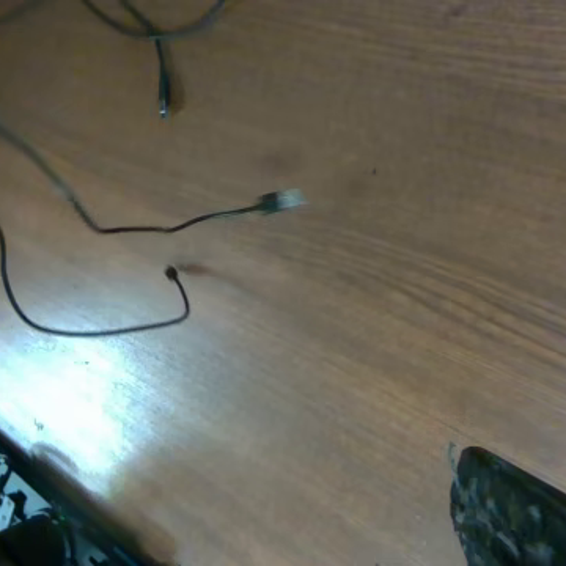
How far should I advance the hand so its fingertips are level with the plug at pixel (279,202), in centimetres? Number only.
35.0
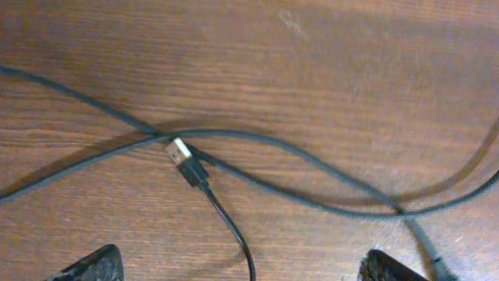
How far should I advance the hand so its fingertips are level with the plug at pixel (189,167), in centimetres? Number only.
9.1
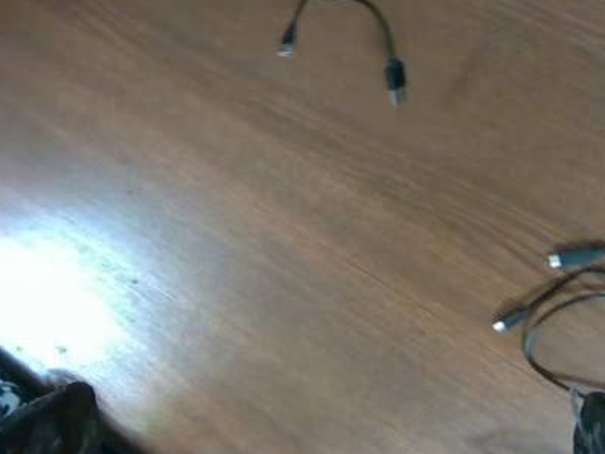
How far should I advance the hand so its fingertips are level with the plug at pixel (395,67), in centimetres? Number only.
35.2
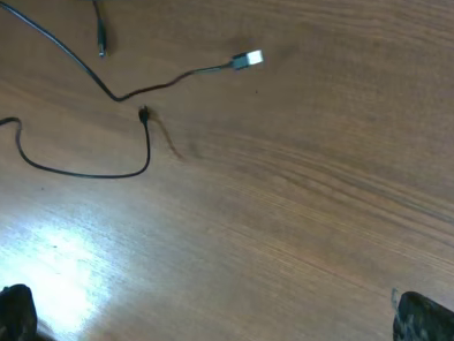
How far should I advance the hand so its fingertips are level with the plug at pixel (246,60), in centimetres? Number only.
35.2
